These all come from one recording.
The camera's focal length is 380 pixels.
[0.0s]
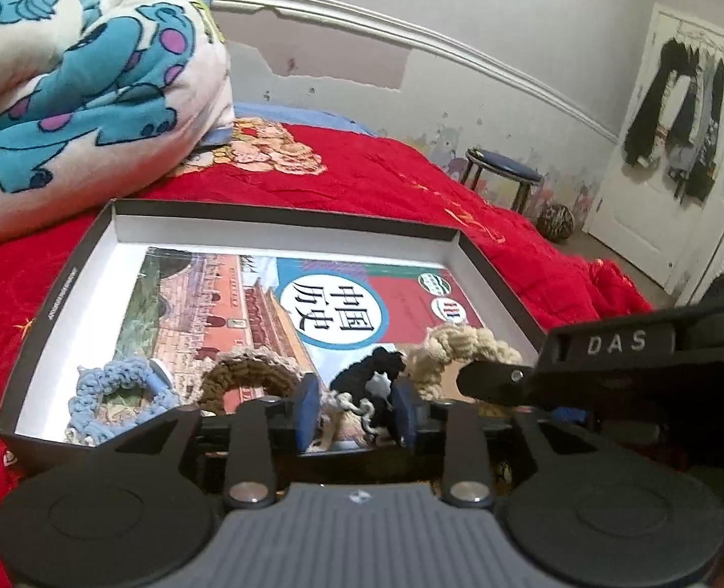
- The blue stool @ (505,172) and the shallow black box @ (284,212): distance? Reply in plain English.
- Straight-line distance, the blue stool @ (505,172) to the shallow black box @ (284,212): 1.086 meters.
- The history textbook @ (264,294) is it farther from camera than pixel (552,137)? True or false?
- false
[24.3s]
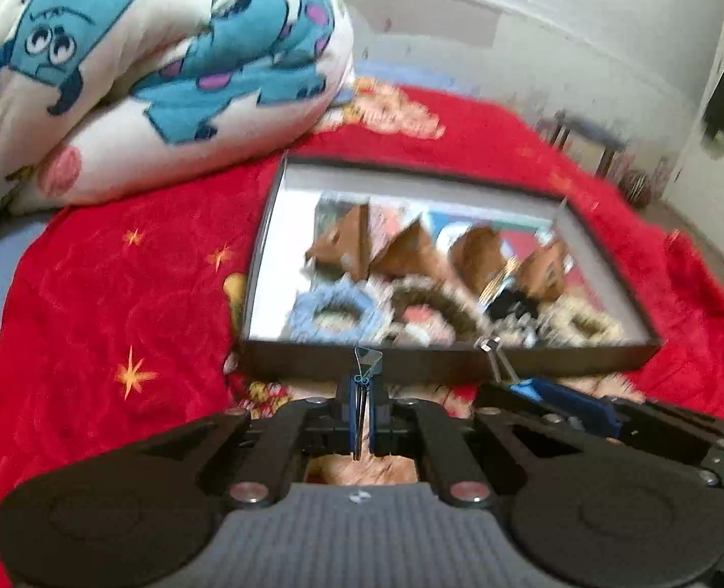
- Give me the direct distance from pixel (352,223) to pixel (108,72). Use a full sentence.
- As the crow flies, pixel (352,223) to pixel (108,72) is 0.286 meters.
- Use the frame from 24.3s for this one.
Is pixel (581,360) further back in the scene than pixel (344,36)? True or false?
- false
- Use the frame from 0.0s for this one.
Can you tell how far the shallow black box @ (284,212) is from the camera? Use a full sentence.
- Seen from the camera, the shallow black box @ (284,212) lies at a depth of 0.302 meters.
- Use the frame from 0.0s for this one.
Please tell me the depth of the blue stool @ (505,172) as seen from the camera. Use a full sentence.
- The image puts the blue stool @ (505,172) at a depth of 1.173 meters.
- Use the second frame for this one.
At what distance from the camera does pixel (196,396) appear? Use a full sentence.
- The camera's distance to pixel (196,396) comes out to 0.197 meters.
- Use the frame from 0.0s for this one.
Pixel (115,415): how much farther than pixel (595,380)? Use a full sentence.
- Measured from the camera, pixel (115,415) sits behind pixel (595,380) by 0.055 meters.
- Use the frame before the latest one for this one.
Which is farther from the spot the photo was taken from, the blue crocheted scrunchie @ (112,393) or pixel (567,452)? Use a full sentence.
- Between the blue crocheted scrunchie @ (112,393) and pixel (567,452), the object deeper in the scene is the blue crocheted scrunchie @ (112,393).
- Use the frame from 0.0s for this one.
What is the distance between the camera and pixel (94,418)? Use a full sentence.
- The camera's distance to pixel (94,418) comes out to 0.139 meters.
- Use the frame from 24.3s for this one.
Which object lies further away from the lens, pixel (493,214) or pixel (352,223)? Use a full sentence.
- Between pixel (493,214) and pixel (352,223), the more distant from the lens is pixel (493,214).
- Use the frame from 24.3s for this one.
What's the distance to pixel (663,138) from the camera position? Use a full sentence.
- Pixel (663,138) has a depth from the camera of 1.759 meters.
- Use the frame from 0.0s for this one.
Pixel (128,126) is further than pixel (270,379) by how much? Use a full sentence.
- Along the optical axis, pixel (128,126) is offset behind pixel (270,379) by 0.084 meters.
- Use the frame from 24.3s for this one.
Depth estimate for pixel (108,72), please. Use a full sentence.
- In camera coordinates, pixel (108,72) has a depth of 0.253 meters.
